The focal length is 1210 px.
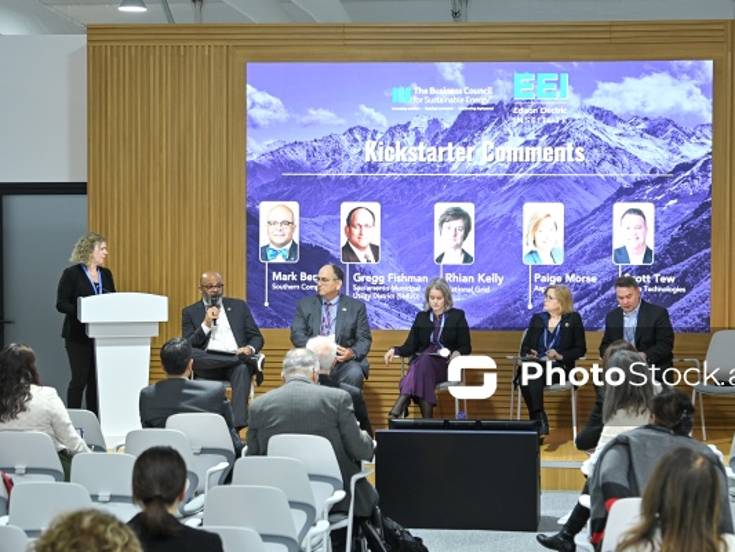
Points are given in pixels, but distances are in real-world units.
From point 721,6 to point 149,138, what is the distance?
18.7 feet

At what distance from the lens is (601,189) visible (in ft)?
34.6

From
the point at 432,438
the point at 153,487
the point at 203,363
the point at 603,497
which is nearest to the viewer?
the point at 153,487

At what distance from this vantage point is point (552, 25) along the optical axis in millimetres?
10546

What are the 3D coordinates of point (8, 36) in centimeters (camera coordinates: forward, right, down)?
(1121, -330, -220)

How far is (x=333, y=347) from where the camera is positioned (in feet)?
24.1

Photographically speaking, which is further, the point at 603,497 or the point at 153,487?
the point at 603,497

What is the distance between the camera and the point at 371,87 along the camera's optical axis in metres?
10.7

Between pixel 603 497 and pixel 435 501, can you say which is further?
pixel 435 501

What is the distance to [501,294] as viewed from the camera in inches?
417

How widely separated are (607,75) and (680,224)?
1.44m

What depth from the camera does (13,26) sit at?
12971mm

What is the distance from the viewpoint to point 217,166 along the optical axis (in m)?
10.8

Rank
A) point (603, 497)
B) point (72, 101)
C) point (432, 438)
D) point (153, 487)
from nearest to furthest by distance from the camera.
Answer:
point (153, 487), point (603, 497), point (432, 438), point (72, 101)

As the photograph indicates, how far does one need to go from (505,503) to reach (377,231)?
3.70 m

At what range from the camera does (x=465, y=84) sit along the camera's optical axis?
10.6m

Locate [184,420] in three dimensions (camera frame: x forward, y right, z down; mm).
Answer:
(6480, -978, 769)

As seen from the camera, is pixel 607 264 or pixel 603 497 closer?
pixel 603 497

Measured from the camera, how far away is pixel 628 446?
497 centimetres

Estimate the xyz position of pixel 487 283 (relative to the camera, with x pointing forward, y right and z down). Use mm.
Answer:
(10614, 1051, 66)

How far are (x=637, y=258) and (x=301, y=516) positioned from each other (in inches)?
230

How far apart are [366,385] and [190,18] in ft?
15.7

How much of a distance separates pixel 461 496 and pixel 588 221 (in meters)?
3.72
